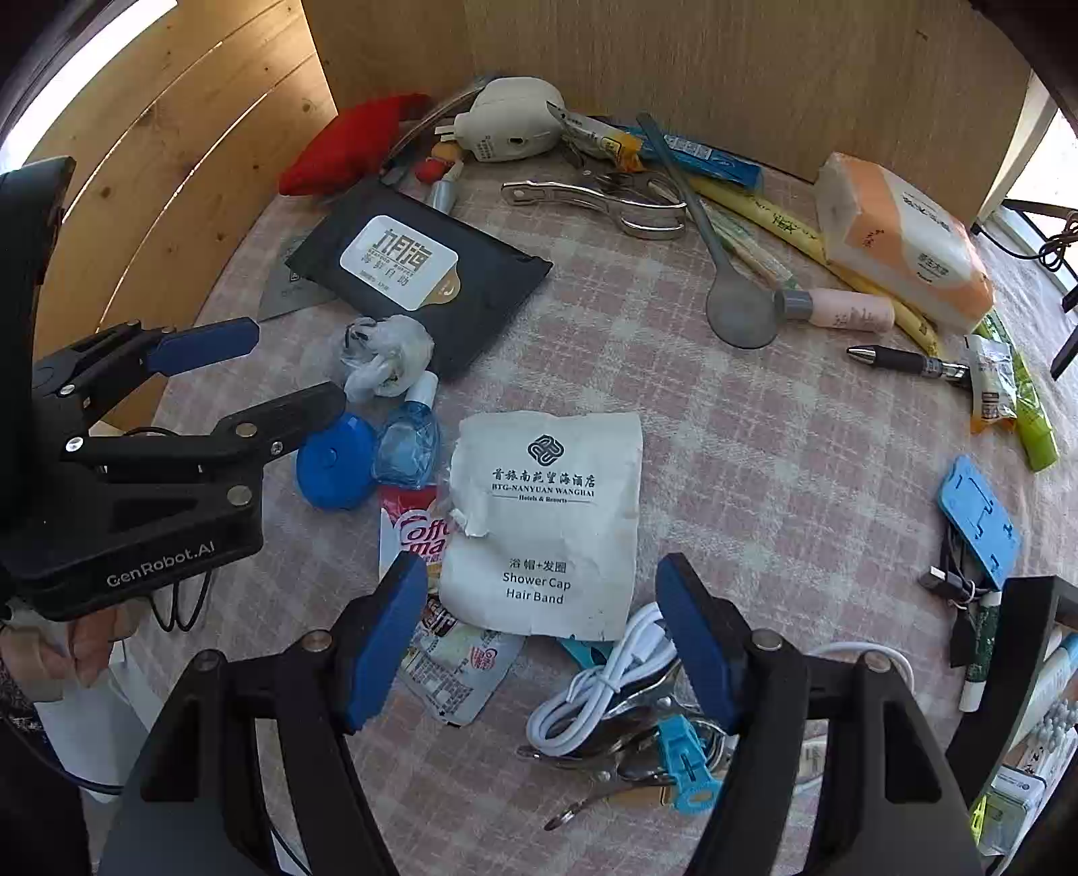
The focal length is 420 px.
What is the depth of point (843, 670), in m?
0.061
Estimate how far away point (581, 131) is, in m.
0.183
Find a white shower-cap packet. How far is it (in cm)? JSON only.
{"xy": [540, 552], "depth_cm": 16.0}
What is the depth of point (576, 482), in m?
0.162
